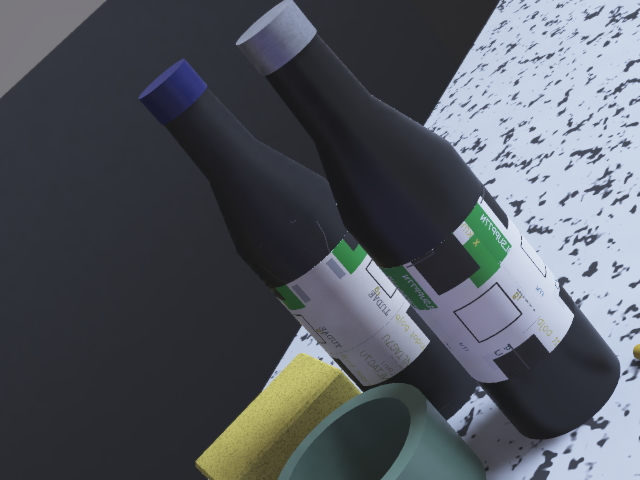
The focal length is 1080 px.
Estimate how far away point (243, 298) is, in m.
1.130
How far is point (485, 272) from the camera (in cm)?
46.7
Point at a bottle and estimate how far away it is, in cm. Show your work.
Position in the image: (440, 237)
Edge pixels: (257, 20), (592, 416)
Span in the image = sqrt((592 - 257)^2 + (416 - 20)^2) = 519 px
Actual span ≈ 23.4 cm
Distance from the camera = focal length * actual span / span in the image = 1080 * 23.4 / 519 = 48.7 cm
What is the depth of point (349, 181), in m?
0.459
